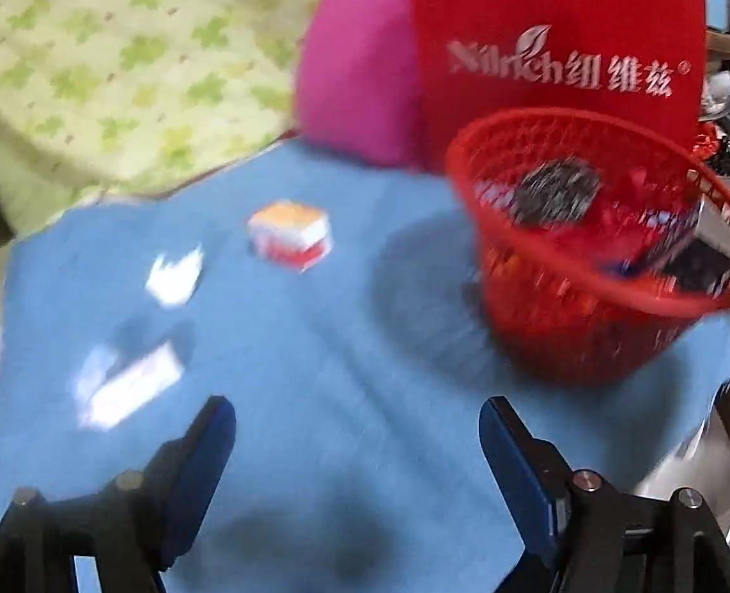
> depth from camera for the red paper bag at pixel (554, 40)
0.291 m.
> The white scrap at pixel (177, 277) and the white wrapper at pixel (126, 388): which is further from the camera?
The white scrap.
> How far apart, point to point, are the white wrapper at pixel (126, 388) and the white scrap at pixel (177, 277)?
0.147 m.
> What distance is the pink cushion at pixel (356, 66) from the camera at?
0.496 m.
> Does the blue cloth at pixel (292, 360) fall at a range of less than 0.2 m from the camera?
No.
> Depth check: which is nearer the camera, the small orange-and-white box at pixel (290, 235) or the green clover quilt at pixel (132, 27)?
The small orange-and-white box.
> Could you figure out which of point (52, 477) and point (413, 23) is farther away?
Point (413, 23).
